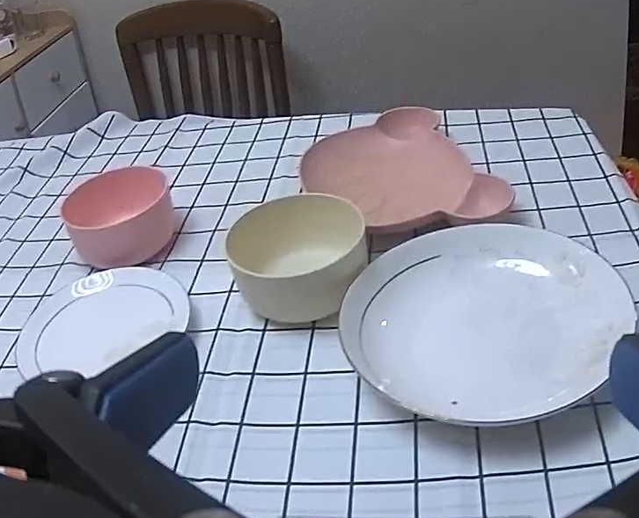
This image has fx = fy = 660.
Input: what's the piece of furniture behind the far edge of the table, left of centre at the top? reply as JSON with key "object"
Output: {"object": "chair"}
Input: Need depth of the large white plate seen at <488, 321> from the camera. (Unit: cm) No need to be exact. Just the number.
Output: 47
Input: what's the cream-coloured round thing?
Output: a bowl
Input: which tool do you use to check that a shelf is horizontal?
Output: a spirit level
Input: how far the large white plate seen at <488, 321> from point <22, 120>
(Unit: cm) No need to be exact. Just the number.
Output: 112
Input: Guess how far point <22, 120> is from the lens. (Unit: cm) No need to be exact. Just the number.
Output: 124
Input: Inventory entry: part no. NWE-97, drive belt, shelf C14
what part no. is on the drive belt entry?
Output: NWE-97
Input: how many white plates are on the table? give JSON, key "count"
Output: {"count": 2}
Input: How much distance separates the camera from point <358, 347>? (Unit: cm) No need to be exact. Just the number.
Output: 44
